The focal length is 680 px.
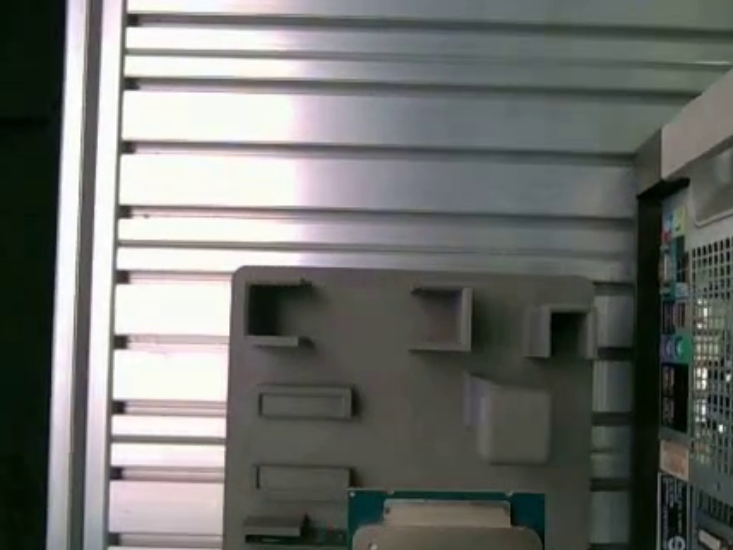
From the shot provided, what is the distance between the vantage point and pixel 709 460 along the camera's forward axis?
317 millimetres

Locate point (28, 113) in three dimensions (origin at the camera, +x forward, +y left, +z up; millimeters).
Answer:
(1319, 630, 298)

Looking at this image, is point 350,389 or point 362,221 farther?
point 362,221

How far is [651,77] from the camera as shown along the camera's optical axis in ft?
1.380

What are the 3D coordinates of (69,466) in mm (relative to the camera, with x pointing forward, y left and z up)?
(414, 180, -117)

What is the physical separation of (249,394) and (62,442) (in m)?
0.119

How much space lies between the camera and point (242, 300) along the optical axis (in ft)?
1.225

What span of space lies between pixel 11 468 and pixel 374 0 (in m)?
1.194

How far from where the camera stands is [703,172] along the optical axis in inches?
13.34

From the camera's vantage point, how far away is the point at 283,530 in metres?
0.375

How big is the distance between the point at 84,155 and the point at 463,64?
0.790 feet

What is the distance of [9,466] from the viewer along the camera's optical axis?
1271mm

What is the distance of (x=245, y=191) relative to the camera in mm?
427

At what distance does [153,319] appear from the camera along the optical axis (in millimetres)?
422

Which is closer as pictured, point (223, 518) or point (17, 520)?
point (223, 518)

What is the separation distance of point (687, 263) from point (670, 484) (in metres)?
0.124

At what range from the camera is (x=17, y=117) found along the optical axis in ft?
4.325

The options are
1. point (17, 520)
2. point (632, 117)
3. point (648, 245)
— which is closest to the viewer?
point (648, 245)

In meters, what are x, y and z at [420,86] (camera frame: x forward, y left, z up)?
(0.427, -0.034, 0.116)

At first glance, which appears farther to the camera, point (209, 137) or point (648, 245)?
point (209, 137)

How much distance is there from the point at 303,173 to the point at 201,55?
3.87 inches

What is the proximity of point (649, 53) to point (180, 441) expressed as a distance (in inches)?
14.78

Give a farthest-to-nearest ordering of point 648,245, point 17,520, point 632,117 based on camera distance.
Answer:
point 17,520, point 632,117, point 648,245
